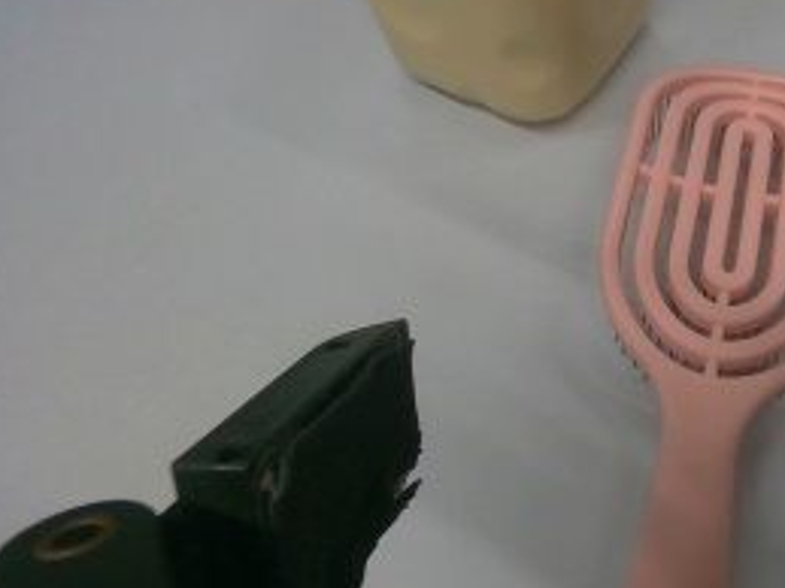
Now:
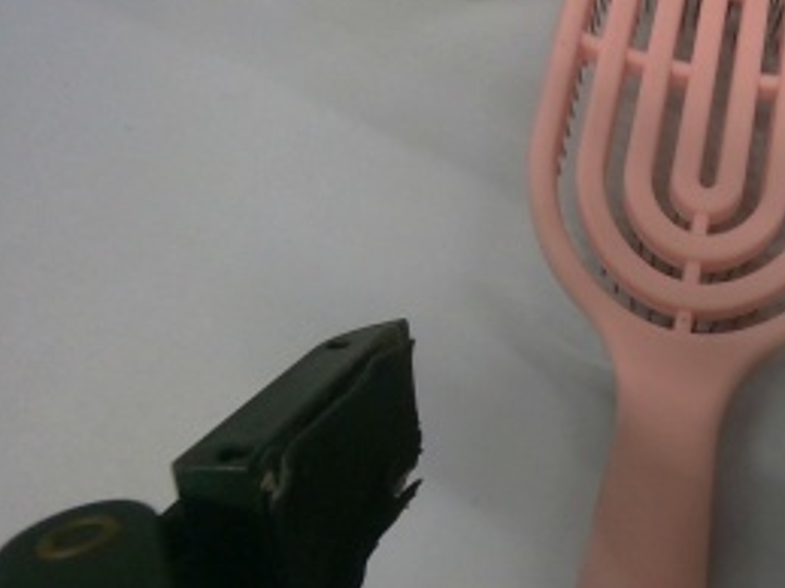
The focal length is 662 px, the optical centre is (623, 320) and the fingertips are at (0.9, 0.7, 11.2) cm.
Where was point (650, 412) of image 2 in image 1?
[685, 436]
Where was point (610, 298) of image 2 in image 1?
[657, 349]
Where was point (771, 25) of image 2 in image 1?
[773, 160]
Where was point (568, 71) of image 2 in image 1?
[629, 190]
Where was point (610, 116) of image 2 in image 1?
[658, 224]
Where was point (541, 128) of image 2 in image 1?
[609, 231]
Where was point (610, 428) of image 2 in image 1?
[652, 458]
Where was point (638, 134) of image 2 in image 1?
[678, 235]
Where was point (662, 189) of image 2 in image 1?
[696, 273]
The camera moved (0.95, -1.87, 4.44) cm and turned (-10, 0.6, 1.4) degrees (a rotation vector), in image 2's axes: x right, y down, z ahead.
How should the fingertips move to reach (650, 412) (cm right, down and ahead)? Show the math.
Match in image 1: (685, 436)
Lens distortion: small
Corrected for the turn = (685, 436) rotated by (10, -0.6, -1.4) degrees = (679, 318)
Disparity in y = 318 - 412 = -94 px
Pixels from centre = 318 - 320 = -2 px
Depth = (focal length × move down - pixels from centre × move ahead) / disparity = (662 × (-1.87) - (-2) × 4.44) / (-94) = (-1237.94 - (-8.88)) / (-94) = -1229.06 / (-94) = 13.1 cm
Right of the camera = (x - centre x) × depth / focal length = (650 - 623) × 13.1 / 662 = 0.5 cm
Down from the camera = (y - centre y) × depth / focal length = (412 - 320) × 13.1 / 662 = 1.8 cm
From the fingertips = (right, down, depth) - fingertips = (0.5, 1.8, 13.1) - (0.9, 0.7, 11.2) = (-0.4, 1.1, 1.9) cm
Would the fingertips close on that exact spot? maybe
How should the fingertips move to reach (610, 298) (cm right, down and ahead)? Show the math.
Match in image 1: (657, 349)
Lens distortion: small
Corrected for the turn = (657, 349) rotated by (10, -0.6, -1.4) degrees = (650, 232)
Disparity in y = 232 - 298 = -66 px
Pixels from centre = 232 - 320 = -88 px
Depth = (focal length × move down - pixels from centre × move ahead) / disparity = (662 × (-1.87) - (-88) × 4.44) / (-66) = (-1237.94 - (-390.72)) / (-66) = -847.22 / (-66) = 12.8 cm
Right of the camera = (x - centre x) × depth / focal length = (610 - 623) × 12.8 / 662 = -0.3 cm
Down from the camera = (y - centre y) × depth / focal length = (298 - 320) × 12.8 / 662 = -0.4 cm
From the fingertips = (right, down, depth) - fingertips = (-0.3, -0.4, 12.8) - (0.9, 0.7, 11.2) = (-1.2, -1.1, 1.6) cm
Would the fingertips close on that exact spot? no
